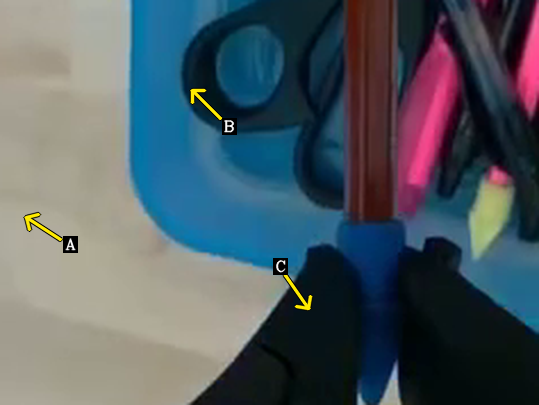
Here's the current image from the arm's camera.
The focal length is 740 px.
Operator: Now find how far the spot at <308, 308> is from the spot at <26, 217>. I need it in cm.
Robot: Around 24.2 cm
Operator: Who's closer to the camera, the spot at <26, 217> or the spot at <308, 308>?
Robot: The spot at <308, 308>
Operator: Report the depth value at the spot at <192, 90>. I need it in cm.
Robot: Around 22.1 cm
